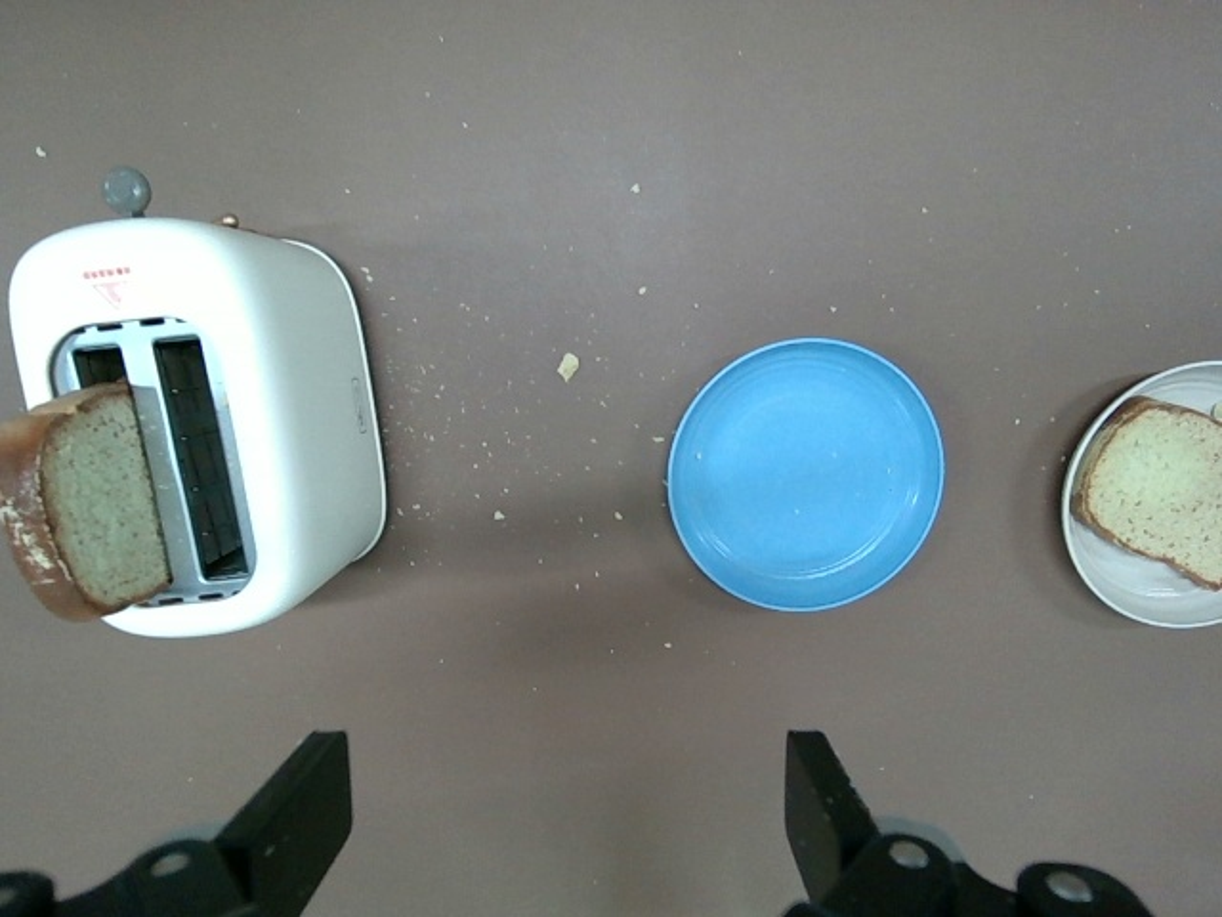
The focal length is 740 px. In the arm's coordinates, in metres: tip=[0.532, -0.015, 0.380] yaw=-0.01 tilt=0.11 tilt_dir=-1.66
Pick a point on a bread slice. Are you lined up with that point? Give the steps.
Bread slice: at (79, 505)
Going straight down, the gripper lands at: (607, 445)
Gap right in the picture ≈ -0.237 m
Gap up in the picture ≈ 0.014 m (as if seen from straight overhead; perspective puts the point's pixel below the landing spot)
Picture right, in the arm's axes = (cos(yaw), sin(yaw)) = (cos(-0.01), sin(-0.01)) = (1.000, -0.010)
Picture up, in the arm's axes = (-sin(yaw), cos(yaw)) = (0.010, 1.000)
Move = gap right × picture right + gap up × picture up = -0.237 × (1.000, -0.010) + 0.014 × (0.010, 1.000) = (-0.237, 0.016) m
Goal = tip + move = (0.532, -0.015) + (-0.237, 0.016) = (0.295, 0.001) m
Length of the move = √((-0.237)² + 0.016²) = 0.238 m
Lined up (within 0.02 m)? 0.238 ≥ 0.02, so no
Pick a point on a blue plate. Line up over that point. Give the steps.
Blue plate: at (808, 467)
Going straight down, the gripper lands at: (607, 445)
Gap right in the picture ≈ 0.148 m
Gap up in the picture ≈ -0.020 m
Picture right, in the arm's axes = (cos(yaw), sin(yaw)) = (cos(-0.01), sin(-0.01)) = (1.000, -0.010)
Picture up, in the arm's axes = (-sin(yaw), cos(yaw)) = (0.010, 1.000)
Move = gap right × picture right + gap up × picture up = 0.148 × (1.000, -0.010) + (-0.020) × (0.010, 1.000) = (0.148, -0.021) m
Goal = tip + move = (0.532, -0.015) + (0.148, -0.021) = (0.680, -0.036) m
Length of the move = √(0.148² + (-0.021)²) = 0.149 m
Lined up before the move (within 0.02 m)? 0.149 ≥ 0.02, so no
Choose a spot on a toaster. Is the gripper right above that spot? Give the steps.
Toaster: at (226, 323)
Going straight down, the gripper lands at: (607, 445)
Gap right in the picture ≈ -0.187 m
Gap up in the picture ≈ 0.094 m
Picture right, in the arm's axes = (cos(yaw), sin(yaw)) = (cos(-0.01), sin(-0.01)) = (1.000, -0.010)
Picture up, in the arm's axes = (-sin(yaw), cos(yaw)) = (0.010, 1.000)
Move = gap right × picture right + gap up × picture up = -0.187 × (1.000, -0.010) + 0.094 × (0.010, 1.000) = (-0.186, 0.096) m
Goal = tip + move = (0.532, -0.015) + (-0.186, 0.096) = (0.346, 0.081) m
Length of the move = √((-0.186)² + 0.096²) = 0.209 m
Lined up (within 0.02 m)? 0.209 ≥ 0.02, so no
